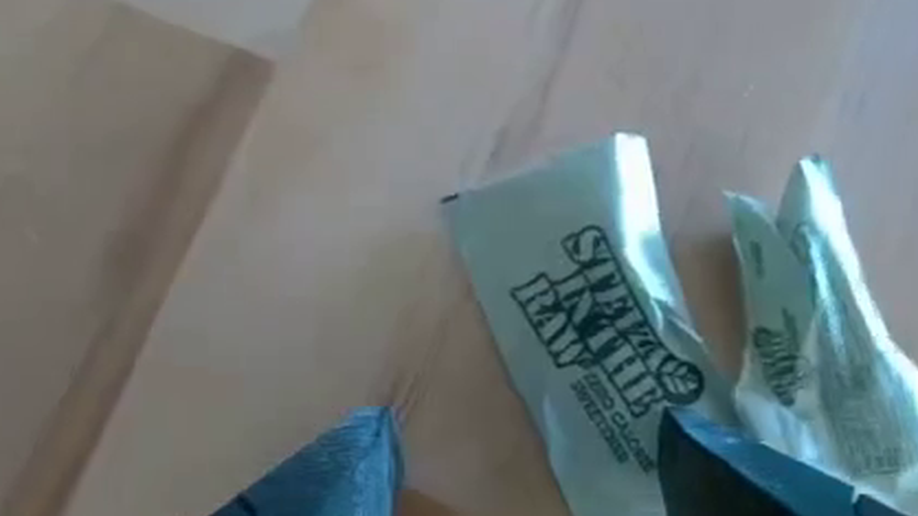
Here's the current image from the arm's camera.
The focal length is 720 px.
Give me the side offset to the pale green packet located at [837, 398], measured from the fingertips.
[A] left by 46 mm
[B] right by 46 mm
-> B
